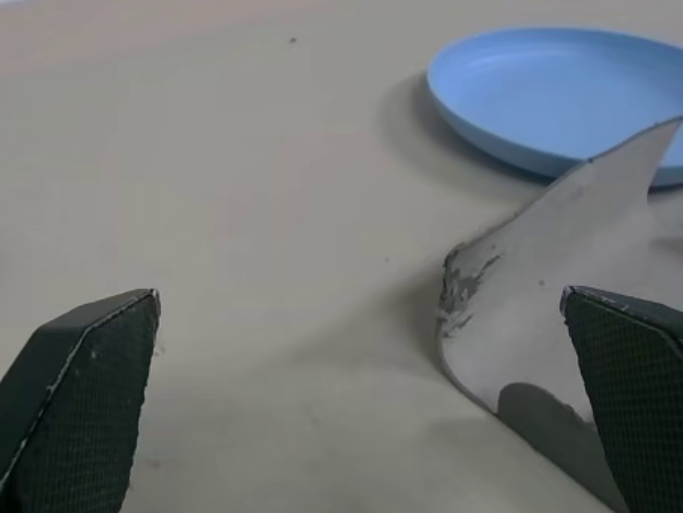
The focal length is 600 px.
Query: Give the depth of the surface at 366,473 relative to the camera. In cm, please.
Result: 19 centimetres
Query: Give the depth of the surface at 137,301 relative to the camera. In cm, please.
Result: 9 centimetres
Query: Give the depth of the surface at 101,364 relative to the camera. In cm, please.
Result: 8 centimetres
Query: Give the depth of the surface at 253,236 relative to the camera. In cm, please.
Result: 28 centimetres
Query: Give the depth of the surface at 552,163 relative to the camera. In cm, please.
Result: 30 centimetres
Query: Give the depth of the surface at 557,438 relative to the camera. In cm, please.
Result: 19 centimetres
